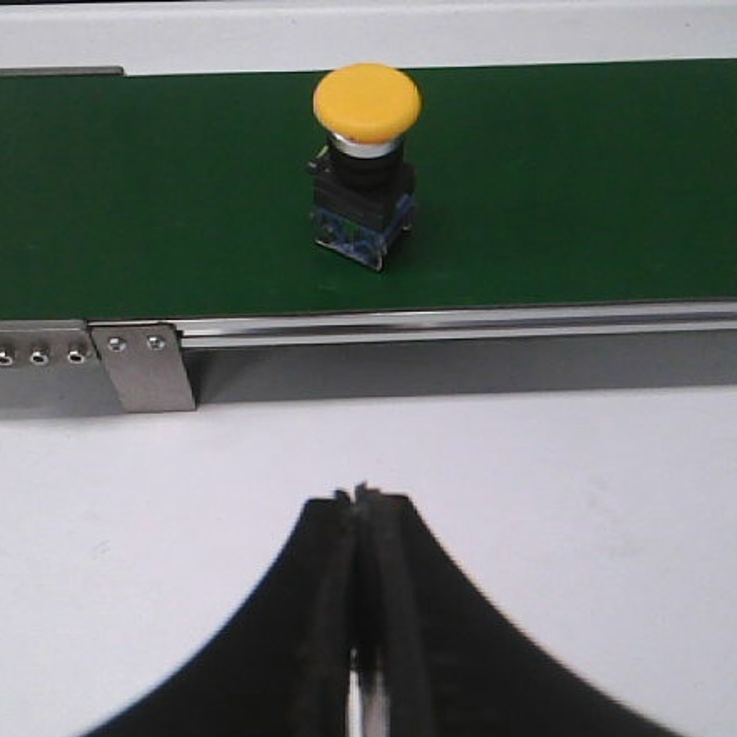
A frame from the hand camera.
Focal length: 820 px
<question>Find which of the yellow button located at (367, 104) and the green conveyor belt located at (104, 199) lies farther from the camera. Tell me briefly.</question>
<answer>The green conveyor belt is farther.</answer>
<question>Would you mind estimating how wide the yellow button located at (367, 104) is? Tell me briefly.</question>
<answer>Something like 38 mm.</answer>
